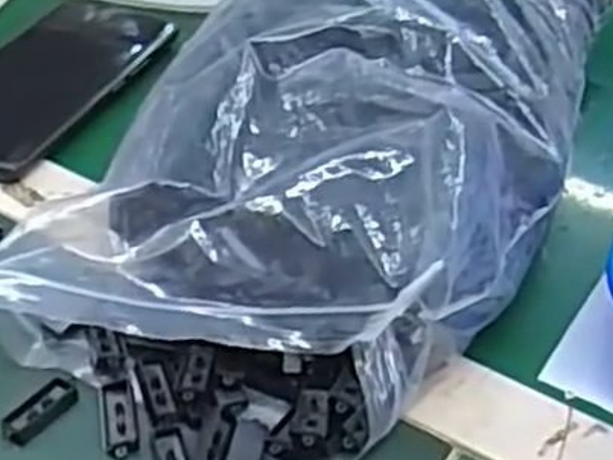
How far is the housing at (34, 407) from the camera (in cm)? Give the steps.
Edges: (4, 439), (73, 384)
Physical span ~ 3.2 cm
Span in pixels = sqrt((73 - 4)**2 + (439 - 384)**2) = 88 px
Focal length ~ 1020 px
Depth = focal length * physical span / span in pixels = 1020 * 3.2 / 88 = 37.1 cm
